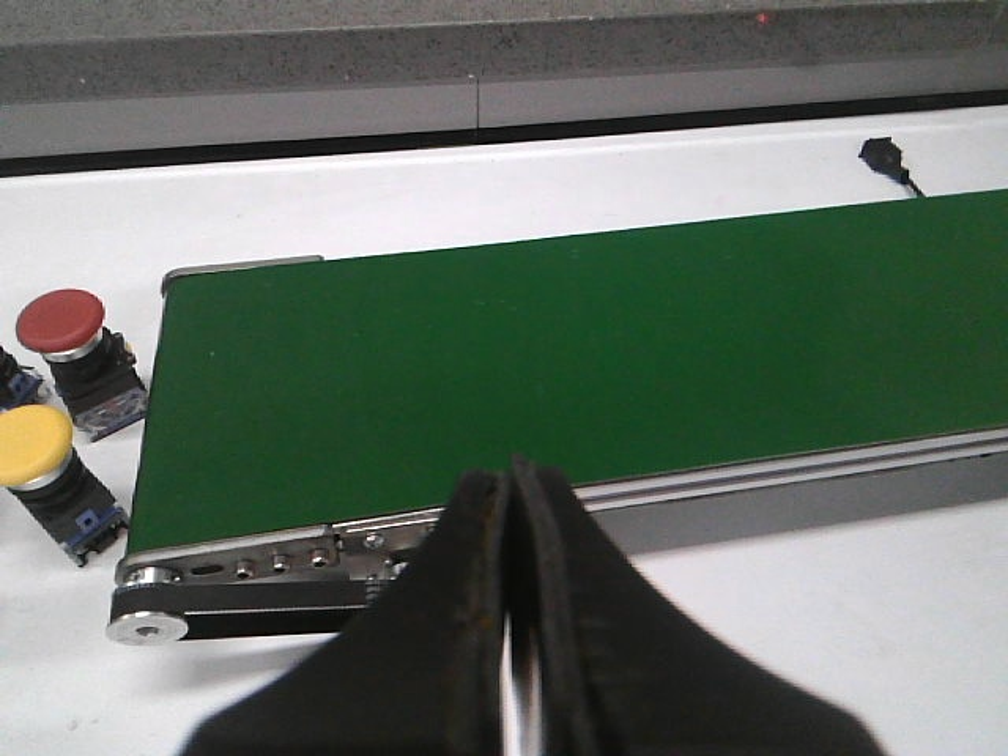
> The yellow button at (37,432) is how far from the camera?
approximately 32.1 centimetres
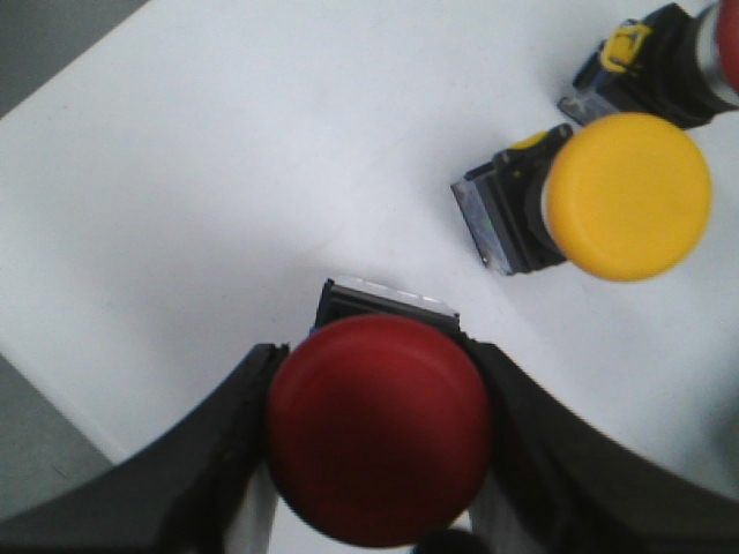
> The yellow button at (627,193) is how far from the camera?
approximately 12.3 centimetres
